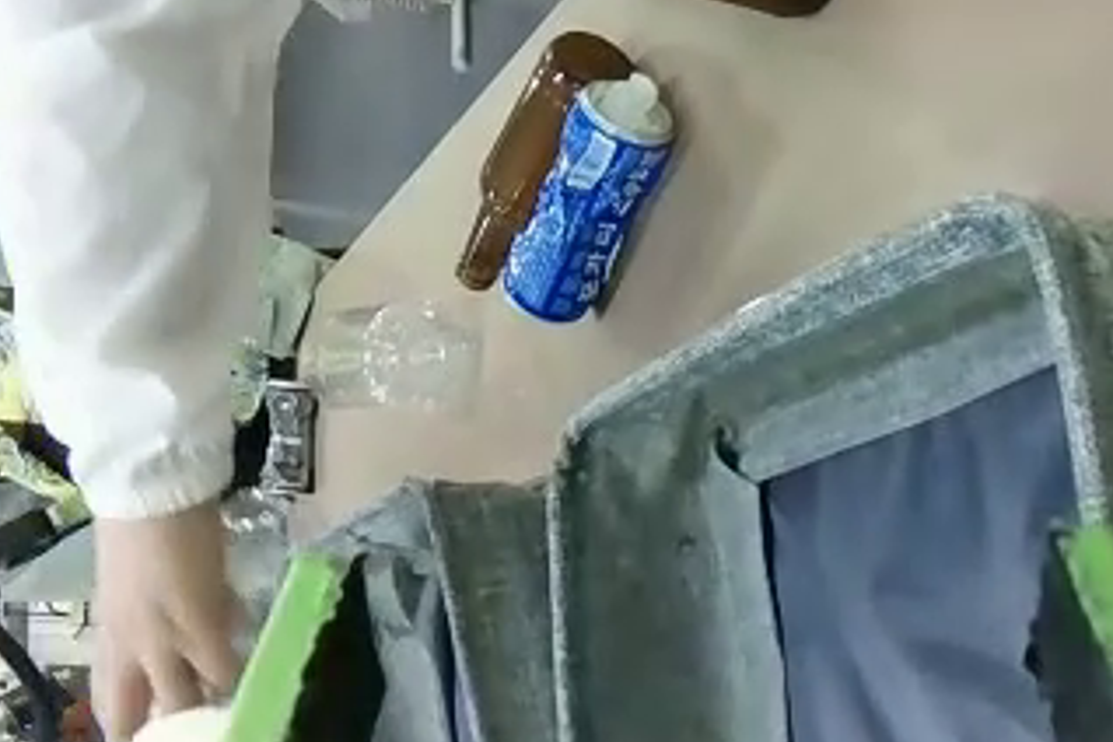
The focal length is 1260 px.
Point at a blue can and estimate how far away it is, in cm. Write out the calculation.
Pixel: (614, 155)
Edges: (543, 319), (643, 77)
Span in pixels = sqrt((643 - 543)^2 + (319 - 77)^2) = 262 px
Physical span: about 14.1 cm
Distance from the camera = focal length * physical span / span in pixels = 1260 * 14.1 / 262 = 67.8 cm
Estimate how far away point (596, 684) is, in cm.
48.9
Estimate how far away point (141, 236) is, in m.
0.463
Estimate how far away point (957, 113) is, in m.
0.460
